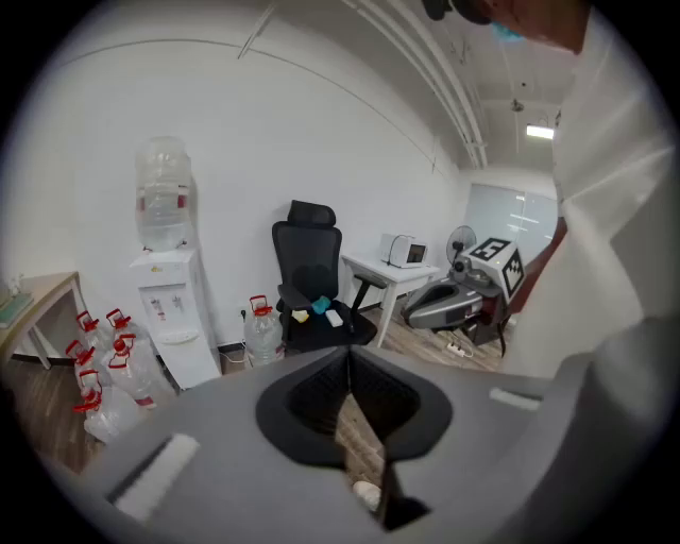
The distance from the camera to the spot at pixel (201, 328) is 66.1cm.
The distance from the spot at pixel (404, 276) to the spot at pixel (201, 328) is 131.7cm.
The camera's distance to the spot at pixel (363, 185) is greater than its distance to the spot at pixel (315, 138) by 37.1cm.
